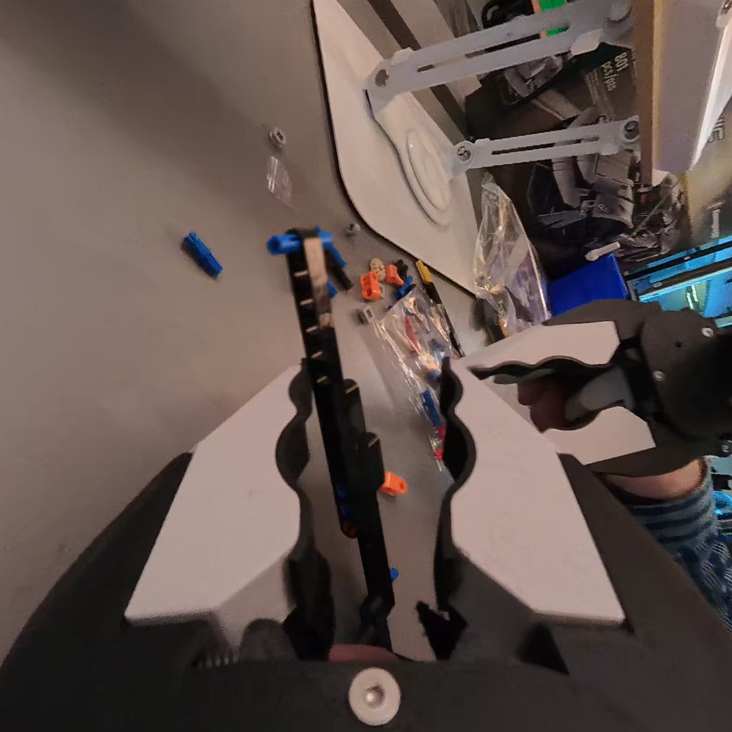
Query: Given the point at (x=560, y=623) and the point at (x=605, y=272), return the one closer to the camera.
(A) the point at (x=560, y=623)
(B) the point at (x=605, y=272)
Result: A
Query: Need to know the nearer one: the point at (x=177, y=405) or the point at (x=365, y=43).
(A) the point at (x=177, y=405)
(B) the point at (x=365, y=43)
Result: A
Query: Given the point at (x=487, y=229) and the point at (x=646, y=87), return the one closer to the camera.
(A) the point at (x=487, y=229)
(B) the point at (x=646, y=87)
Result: B
